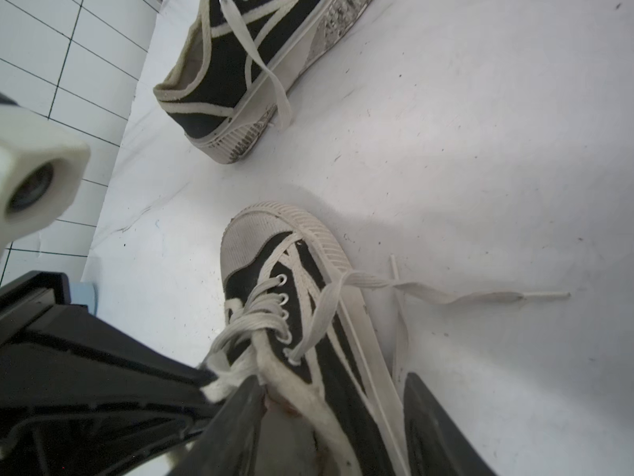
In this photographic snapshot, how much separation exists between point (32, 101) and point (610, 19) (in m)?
0.724

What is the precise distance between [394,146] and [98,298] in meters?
0.499

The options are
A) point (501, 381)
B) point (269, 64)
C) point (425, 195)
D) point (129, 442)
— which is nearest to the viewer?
point (129, 442)

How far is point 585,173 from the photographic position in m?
0.124

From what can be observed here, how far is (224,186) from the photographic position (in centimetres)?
30.0

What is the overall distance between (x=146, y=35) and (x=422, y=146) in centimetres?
66.4

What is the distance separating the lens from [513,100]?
0.148 metres

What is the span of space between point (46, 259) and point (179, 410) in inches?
23.81

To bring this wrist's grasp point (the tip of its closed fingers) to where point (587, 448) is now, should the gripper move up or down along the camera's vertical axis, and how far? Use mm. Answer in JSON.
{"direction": "down", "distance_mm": 33}

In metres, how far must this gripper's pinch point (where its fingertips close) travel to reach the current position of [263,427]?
0.047

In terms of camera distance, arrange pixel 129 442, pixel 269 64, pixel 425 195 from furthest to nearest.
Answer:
1. pixel 269 64
2. pixel 425 195
3. pixel 129 442

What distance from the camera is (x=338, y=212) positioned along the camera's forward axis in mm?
204

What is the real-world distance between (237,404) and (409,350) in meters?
0.111

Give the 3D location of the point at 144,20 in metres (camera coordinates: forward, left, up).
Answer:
(0.560, 0.350, 0.414)

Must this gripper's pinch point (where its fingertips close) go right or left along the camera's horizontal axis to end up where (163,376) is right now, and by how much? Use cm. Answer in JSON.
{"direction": "left", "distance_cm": 6.5}

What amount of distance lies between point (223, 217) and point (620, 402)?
1.000ft

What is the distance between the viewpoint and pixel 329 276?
0.507 ft

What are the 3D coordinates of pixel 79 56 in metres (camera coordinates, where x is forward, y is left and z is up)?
(0.502, 0.428, 0.307)

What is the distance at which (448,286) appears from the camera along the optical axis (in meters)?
0.151

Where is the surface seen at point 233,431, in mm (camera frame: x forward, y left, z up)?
(73, 22, -48)

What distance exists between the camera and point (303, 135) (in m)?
0.242

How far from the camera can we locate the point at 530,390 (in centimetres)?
12.2

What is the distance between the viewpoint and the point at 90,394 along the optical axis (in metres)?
0.091

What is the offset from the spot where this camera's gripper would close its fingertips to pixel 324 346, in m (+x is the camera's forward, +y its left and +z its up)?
(0.037, 0.001, 0.000)

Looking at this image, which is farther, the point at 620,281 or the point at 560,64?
the point at 560,64

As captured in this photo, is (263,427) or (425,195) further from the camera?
(425,195)

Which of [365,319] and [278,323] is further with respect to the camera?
[365,319]
